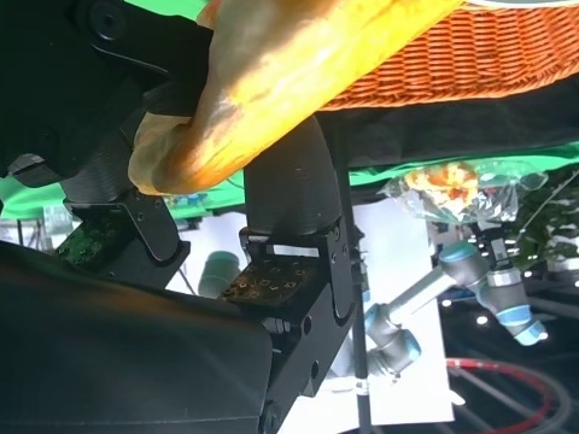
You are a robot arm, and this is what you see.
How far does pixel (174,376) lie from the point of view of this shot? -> 2.4 inches.
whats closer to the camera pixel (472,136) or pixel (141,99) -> Pixel (141,99).
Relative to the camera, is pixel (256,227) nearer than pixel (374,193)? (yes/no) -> Yes.
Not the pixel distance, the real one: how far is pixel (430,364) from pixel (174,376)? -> 82.9 inches.
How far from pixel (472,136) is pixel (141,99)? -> 36.1 inches.
